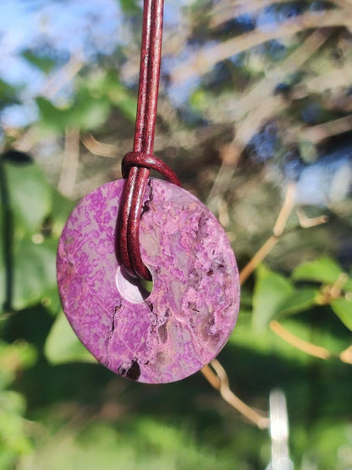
Would the sugilite stone at pixel (175, 291) make it through a 5.5 cm-wide passage? yes
What's the 3D distance the hole in stone donut at pixel (132, 286) to the sugilite stone at pixel (175, 291), in cm? 1.0 cm
